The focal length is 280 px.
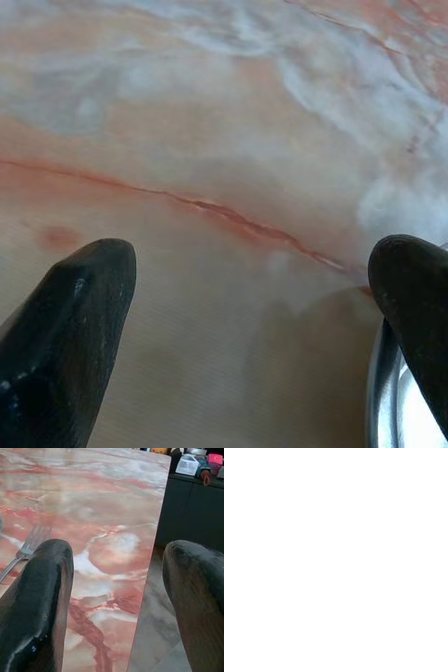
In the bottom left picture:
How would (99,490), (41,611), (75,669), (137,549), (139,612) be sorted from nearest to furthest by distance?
1. (41,611)
2. (75,669)
3. (139,612)
4. (137,549)
5. (99,490)

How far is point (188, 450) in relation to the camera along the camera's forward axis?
1548 mm

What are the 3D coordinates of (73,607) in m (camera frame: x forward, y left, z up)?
(0.221, 0.031, -0.038)

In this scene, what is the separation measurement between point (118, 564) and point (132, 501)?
191mm

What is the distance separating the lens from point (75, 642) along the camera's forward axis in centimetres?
19.2

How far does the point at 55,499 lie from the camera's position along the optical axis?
408 millimetres

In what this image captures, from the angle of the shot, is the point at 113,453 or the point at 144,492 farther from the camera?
the point at 113,453

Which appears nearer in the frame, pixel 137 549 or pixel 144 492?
pixel 137 549

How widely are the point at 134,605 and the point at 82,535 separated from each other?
0.402ft

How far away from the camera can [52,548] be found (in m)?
0.085

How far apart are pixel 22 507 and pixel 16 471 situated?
0.559 feet

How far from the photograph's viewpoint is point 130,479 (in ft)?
1.854

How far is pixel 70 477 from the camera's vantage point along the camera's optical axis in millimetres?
517

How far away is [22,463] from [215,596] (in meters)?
0.564

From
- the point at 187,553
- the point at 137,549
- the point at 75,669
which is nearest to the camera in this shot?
the point at 187,553

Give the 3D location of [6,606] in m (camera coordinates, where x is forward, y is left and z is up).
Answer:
(0.060, 0.023, -0.010)

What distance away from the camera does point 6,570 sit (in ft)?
0.795

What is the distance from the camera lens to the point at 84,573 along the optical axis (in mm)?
262

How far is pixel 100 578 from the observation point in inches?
10.24

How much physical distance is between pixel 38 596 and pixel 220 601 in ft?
0.134

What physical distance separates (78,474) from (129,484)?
0.100m

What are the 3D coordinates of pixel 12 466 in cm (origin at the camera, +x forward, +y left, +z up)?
(51.8, 19.0, 18.0)

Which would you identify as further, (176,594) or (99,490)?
(99,490)
